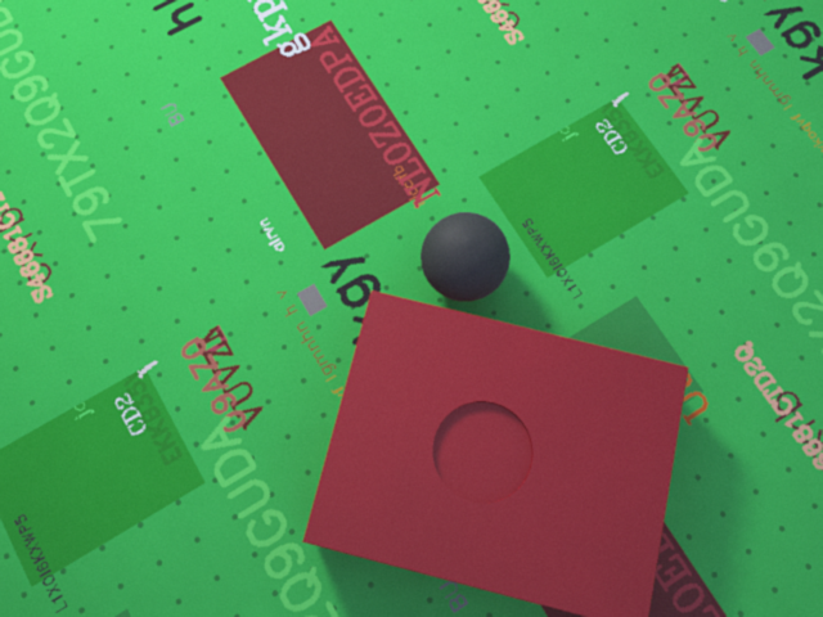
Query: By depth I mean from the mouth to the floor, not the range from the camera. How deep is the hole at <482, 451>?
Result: about 4 millimeters
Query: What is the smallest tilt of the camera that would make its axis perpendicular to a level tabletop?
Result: about 14 degrees
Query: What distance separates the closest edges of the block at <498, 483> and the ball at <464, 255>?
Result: about 11 millimeters
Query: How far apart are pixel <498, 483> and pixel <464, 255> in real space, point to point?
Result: about 125 millimeters
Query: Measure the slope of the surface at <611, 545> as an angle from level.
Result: about 0 degrees
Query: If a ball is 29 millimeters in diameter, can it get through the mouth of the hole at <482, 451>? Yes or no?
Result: yes
